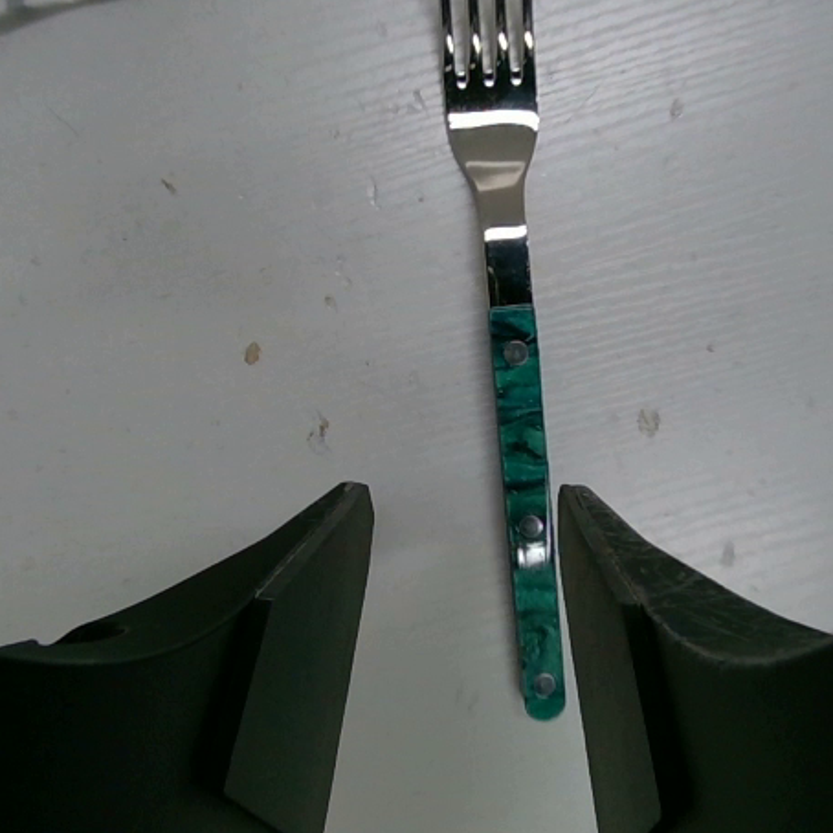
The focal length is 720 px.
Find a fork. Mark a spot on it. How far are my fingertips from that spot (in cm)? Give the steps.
Where the fingertips would meet: at (459, 497), depth ≈ 14.9 cm
Fork: at (492, 116), depth ≈ 18.6 cm
Forward = object depth - fingertip depth = 18.6 - 14.9 = 3.7 cm
Right of the fingertips ≈ 0.7 cm
Down from the fingertips ≈ -9.5 cm
Total distance = √(forward² + right² + down²) = √(3.7² + 0.7² + (-9.5)²) = 10.2 cm
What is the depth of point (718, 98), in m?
0.190
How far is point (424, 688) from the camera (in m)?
0.204
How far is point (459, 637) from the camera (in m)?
0.203
